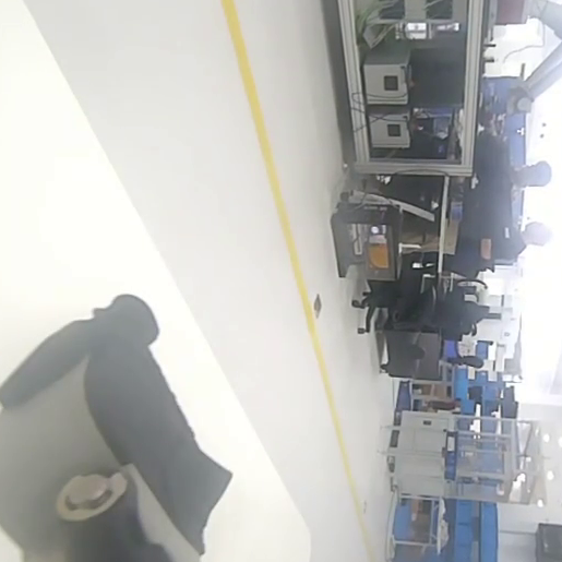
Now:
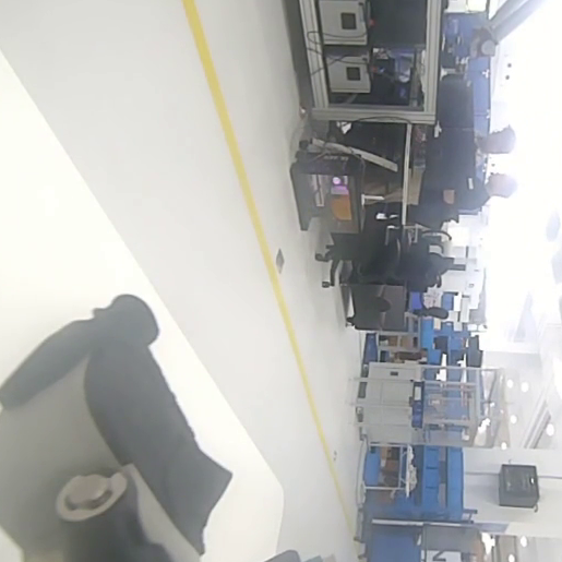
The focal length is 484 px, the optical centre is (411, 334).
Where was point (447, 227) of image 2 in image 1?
[483, 276]
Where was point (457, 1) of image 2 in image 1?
[494, 64]
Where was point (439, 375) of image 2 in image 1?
[472, 426]
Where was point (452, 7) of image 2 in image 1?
[489, 69]
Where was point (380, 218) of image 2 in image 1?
[416, 267]
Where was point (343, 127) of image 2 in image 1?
[382, 179]
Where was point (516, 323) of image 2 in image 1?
[552, 375]
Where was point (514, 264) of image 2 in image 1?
[549, 315]
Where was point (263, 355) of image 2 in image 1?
[297, 398]
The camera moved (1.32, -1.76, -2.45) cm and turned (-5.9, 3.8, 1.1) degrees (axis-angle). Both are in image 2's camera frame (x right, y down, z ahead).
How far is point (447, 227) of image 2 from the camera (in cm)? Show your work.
In image 1: (483, 276)
Lens distortion: small
With the camera's turn undone = (483, 276) rotated by (5.9, -3.8, -1.1) degrees = (450, 224)
Disparity in x = 450 − 447 = 3 px, too small to triangulate
Depth ≈ 405.3 cm
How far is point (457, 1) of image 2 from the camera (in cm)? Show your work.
In image 1: (494, 64)
Lens distortion: small
With the camera's turn undone = (494, 64) rotated by (5.9, -3.8, -1.1) degrees = (460, -4)
Disparity in y = -4 − 1 = -5 px, too small to triangulate
Depth ≈ 360.7 cm
